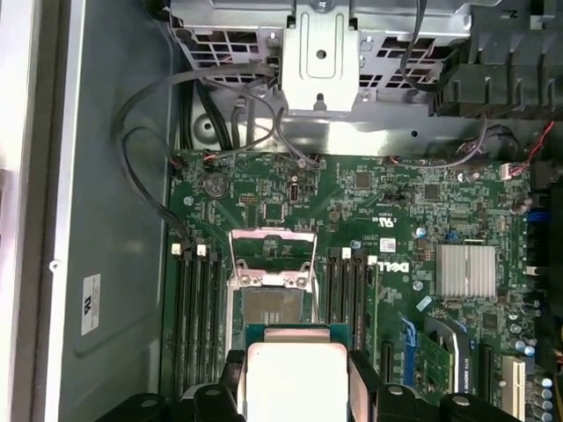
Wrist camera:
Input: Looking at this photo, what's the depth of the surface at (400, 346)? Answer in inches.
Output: 11.3
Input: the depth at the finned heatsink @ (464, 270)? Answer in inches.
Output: 10.9
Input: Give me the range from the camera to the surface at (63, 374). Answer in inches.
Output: 6.4
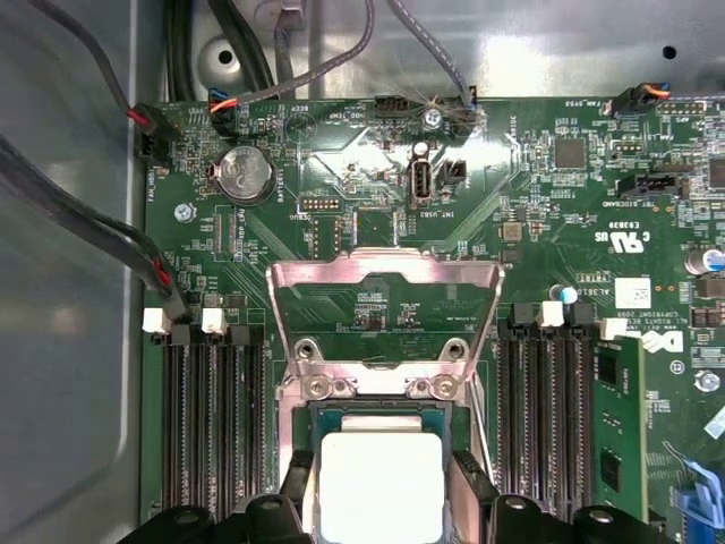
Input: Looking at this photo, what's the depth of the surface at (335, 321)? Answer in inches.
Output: 6.6
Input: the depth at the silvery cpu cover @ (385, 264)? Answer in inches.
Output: 6.6
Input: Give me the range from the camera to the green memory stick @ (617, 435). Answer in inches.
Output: 5.7
